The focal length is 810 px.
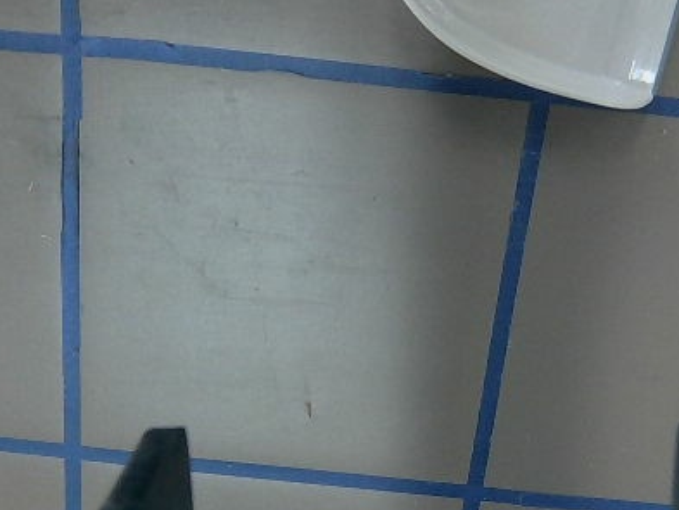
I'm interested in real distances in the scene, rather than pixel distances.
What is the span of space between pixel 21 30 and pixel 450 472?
33.7 centimetres

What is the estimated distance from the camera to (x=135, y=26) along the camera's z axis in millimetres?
406

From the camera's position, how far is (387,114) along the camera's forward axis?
0.413m

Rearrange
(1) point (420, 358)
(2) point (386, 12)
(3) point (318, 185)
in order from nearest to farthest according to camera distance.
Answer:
(2) point (386, 12)
(3) point (318, 185)
(1) point (420, 358)

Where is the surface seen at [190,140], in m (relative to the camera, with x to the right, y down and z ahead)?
(-0.077, -0.060, 0.423)

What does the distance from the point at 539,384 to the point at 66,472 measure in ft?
0.935

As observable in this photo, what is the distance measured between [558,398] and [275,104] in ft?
0.749

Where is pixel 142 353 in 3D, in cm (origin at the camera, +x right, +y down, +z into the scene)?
(-11.2, 5.6, 46.5)

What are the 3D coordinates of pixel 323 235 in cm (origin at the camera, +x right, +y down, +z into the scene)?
(-0.8, -1.0, 43.6)

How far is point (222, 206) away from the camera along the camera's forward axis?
434 mm

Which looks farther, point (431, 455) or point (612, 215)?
point (431, 455)

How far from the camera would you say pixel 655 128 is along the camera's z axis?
15.98 inches

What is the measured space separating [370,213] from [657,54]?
0.539 ft

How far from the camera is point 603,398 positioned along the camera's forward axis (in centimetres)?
45.6

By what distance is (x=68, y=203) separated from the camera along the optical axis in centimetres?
43.8

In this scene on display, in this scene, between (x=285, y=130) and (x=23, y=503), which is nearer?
(x=285, y=130)

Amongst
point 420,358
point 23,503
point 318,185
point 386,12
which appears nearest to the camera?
point 386,12

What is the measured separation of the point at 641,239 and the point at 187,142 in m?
0.246

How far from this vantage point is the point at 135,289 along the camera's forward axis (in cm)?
45.3

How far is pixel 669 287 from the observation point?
43.2 cm

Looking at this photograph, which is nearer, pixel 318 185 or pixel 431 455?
pixel 318 185

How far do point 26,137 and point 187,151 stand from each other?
0.084 metres

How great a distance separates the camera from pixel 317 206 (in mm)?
431
